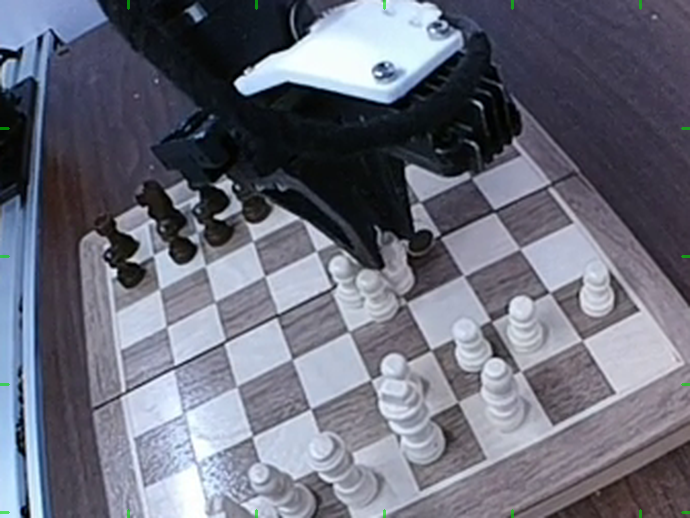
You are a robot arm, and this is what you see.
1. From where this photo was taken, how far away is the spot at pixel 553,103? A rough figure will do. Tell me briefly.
Maybe 0.42 m.
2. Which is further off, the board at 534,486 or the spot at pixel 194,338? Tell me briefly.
The spot at pixel 194,338 is further away.
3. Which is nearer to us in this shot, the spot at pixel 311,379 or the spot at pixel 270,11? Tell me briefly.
The spot at pixel 270,11, by the look of it.
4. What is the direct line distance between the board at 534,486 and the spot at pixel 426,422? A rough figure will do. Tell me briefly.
Just about 0.05 m.
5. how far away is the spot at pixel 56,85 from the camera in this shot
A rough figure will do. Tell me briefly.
Estimated at 0.67 m.
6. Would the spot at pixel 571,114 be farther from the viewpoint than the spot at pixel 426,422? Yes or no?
Yes
